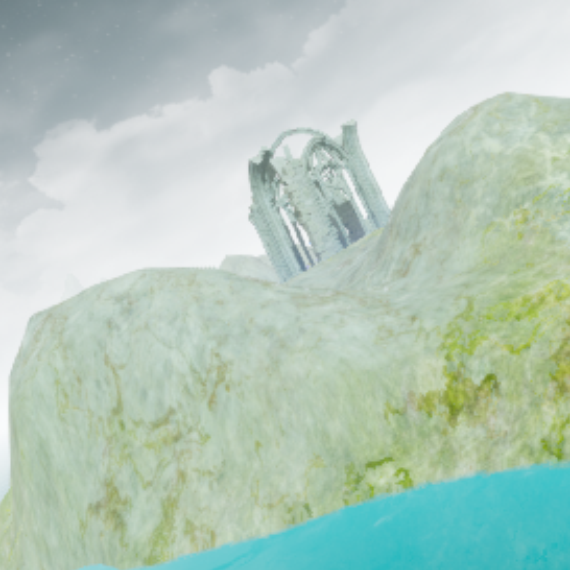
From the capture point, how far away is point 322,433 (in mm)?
17167

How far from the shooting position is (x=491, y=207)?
67.9ft

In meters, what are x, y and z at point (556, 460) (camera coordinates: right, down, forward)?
(5.16, 3.52, 13.52)

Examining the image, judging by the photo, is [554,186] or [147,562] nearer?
[147,562]

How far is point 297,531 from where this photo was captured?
622 inches

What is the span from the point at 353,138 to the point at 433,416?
36199 mm

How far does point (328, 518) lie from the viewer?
15.7 meters

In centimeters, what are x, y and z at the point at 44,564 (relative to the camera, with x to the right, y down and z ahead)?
(-811, 949, 2059)

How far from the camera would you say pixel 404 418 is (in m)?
16.5

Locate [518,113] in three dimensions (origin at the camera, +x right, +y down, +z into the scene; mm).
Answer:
(6910, -4975, 22702)

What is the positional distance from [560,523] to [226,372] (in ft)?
31.5

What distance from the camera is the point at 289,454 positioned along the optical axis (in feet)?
56.9

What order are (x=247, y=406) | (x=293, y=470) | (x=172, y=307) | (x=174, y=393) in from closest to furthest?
(x=293, y=470)
(x=247, y=406)
(x=174, y=393)
(x=172, y=307)

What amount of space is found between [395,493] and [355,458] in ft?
4.83

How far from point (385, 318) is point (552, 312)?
4318mm

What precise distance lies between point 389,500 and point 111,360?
1062 cm

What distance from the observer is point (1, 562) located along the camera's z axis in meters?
23.9

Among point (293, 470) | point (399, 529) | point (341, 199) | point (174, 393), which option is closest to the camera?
point (399, 529)

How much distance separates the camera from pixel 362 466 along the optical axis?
16264mm

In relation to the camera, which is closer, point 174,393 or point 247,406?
point 247,406

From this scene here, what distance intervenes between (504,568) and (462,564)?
2.64ft

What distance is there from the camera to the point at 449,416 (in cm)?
1596
